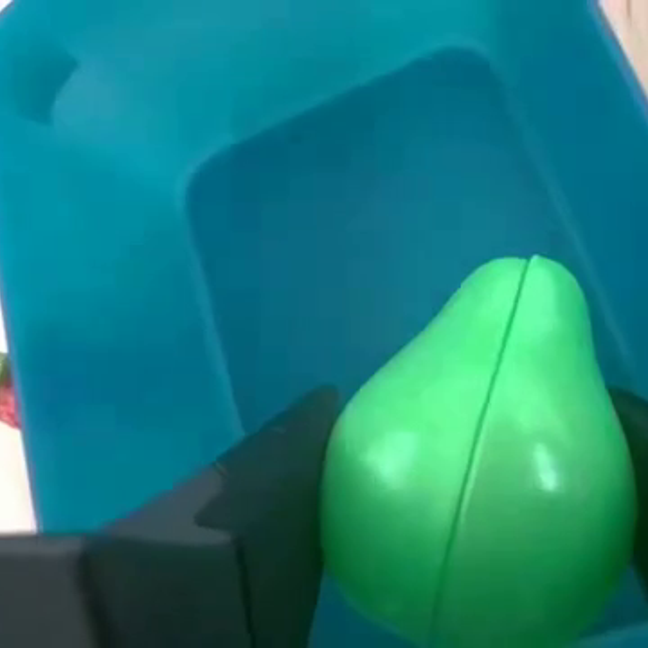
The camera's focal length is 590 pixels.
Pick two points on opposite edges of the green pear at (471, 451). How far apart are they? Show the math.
True span ≈ 4.4 cm
Edge pixels: (326, 451), (629, 451)
Span in the image = 629 − 326 = 303 px
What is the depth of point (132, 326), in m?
0.144
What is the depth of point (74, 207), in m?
0.141
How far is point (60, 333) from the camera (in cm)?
12.3
